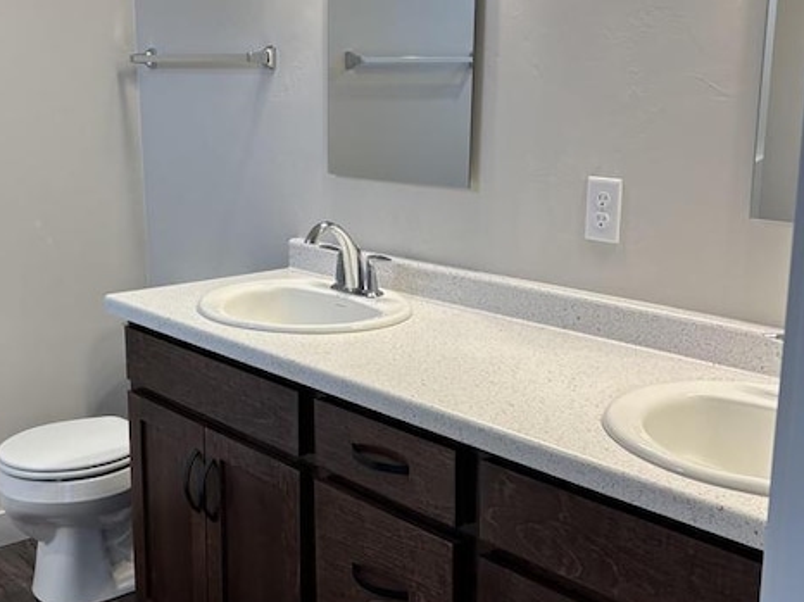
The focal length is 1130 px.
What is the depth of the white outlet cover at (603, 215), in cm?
204.9
